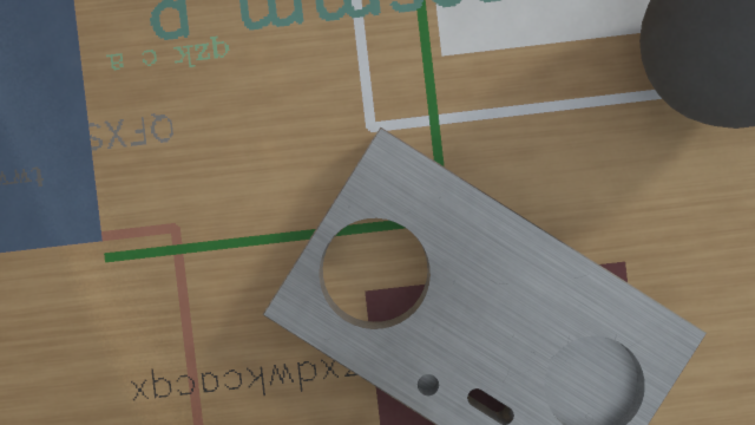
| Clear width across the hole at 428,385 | 7 millimeters |
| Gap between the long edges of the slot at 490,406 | 6 millimeters |
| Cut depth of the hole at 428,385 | 7 millimeters |
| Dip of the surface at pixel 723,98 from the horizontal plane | 63 deg |
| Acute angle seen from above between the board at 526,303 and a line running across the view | 32 deg |
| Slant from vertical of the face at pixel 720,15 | 52 deg |
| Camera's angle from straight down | 1 deg |
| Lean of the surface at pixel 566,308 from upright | 90 deg |
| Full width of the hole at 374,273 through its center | 35 millimeters |
